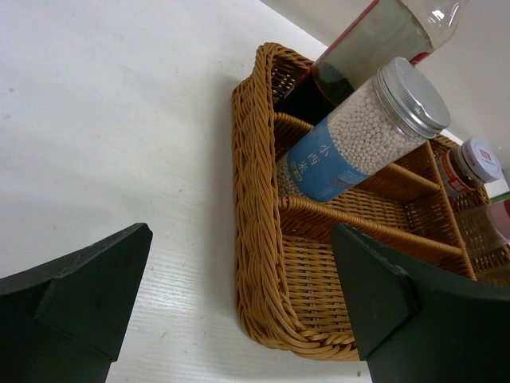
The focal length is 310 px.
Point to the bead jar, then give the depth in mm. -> x=358, y=136, 214 millimetres
